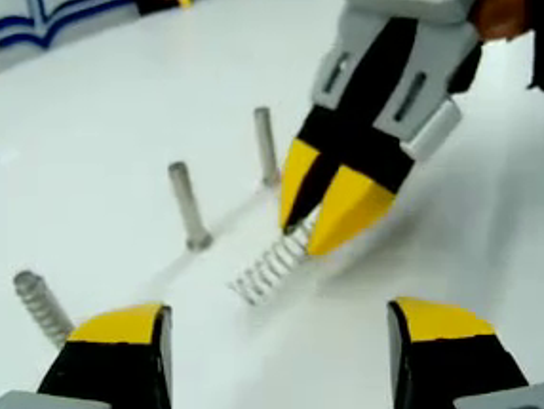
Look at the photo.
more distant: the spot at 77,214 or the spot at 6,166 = spot at 6,166
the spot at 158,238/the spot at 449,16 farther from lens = spot at 158,238
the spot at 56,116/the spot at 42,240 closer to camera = spot at 42,240
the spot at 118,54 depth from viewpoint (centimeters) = 73.6
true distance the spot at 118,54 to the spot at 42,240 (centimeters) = 58.9
